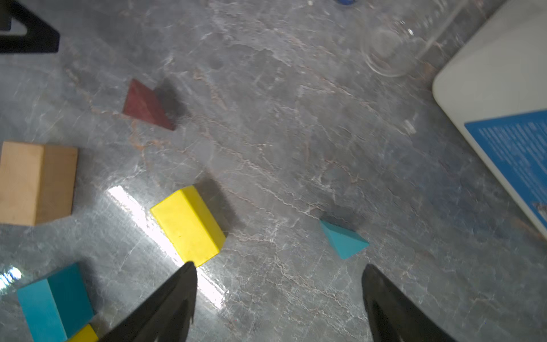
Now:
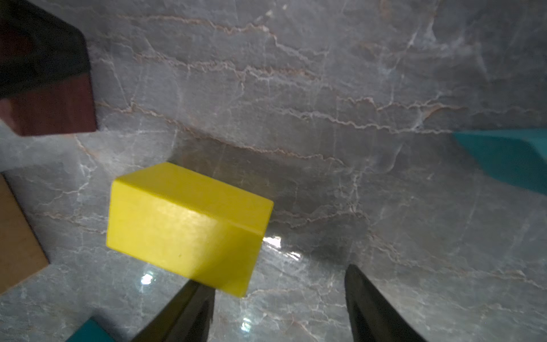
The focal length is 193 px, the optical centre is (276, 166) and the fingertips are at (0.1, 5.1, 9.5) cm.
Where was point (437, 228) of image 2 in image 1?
[305, 262]
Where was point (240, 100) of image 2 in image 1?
[238, 171]
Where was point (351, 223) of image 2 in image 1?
[269, 247]
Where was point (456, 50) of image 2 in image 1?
[326, 189]
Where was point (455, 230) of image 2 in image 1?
[312, 265]
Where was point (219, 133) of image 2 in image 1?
[222, 181]
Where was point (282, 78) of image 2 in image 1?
[260, 170]
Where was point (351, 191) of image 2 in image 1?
[273, 231]
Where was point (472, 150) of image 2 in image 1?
[325, 230]
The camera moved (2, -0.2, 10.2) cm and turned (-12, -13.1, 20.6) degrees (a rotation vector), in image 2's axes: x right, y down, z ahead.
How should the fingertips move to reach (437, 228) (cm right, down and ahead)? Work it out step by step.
Same point in image 1: (305, 262)
Lens distortion: small
With the camera's turn undone = (305, 262) rotated by (12, 13.1, -20.6) degrees = (374, 198)
Shift in x = 374 - 437 = -63 px
Pixels from centre = 374 - 276 = 98 px
Depth = (focal length × move right - pixels from centre × move ahead) / shift = (193 × 2 - 98 × 10.2) / (-63) = (386 - 999.6) / (-63) = -613.6 / (-63) = 9.7 cm
Right of the camera = (x - centre x) × depth / focal length = (437 - 276) × 9.7 / 193 = 8.1 cm
Down from the camera = (y - centre y) × depth / focal length = (228 - 166) × 9.7 / 193 = 3.1 cm
From the fingertips = (right, down, depth) - fingertips = (8.1, 3.1, 9.7) - (0.1, 5.1, 9.5) = (8.0, -2.0, 0.2) cm
Between the fingers? no
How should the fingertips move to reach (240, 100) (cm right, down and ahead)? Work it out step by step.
Same point in image 1: (238, 171)
Lens distortion: small
With the camera's turn undone = (238, 171) rotated by (12, 13.1, -20.6) degrees = (279, 136)
Shift in x = 279 - 240 = 39 px
Pixels from centre = 279 - 276 = 3 px
Depth = (focal length × move right - pixels from centre × move ahead) / shift = (193 × 2 - 3 × 10.2) / 39 = (386 - 30.6) / 39 = 355.4 / 39 = 9.1 cm
Right of the camera ≈ -1.7 cm
Down from the camera ≈ -2.9 cm
From the fingertips = (right, down, depth) - fingertips = (-1.7, -2.9, 9.1) - (0.1, 5.1, 9.5) = (-1.8, -8.0, -0.4) cm
Between the fingers? no
